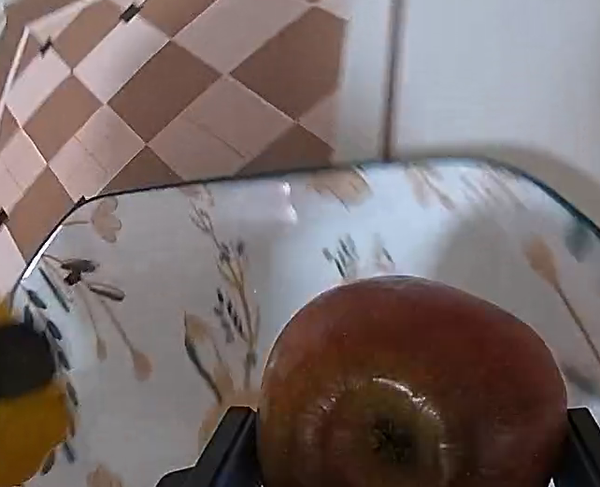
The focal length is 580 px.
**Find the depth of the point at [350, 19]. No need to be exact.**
25 centimetres.

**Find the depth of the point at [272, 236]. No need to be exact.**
22 centimetres.

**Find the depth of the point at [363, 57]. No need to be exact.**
24 centimetres.

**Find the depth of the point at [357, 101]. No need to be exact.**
23 centimetres.

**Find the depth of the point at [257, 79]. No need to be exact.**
26 centimetres.

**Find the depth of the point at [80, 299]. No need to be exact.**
27 centimetres.

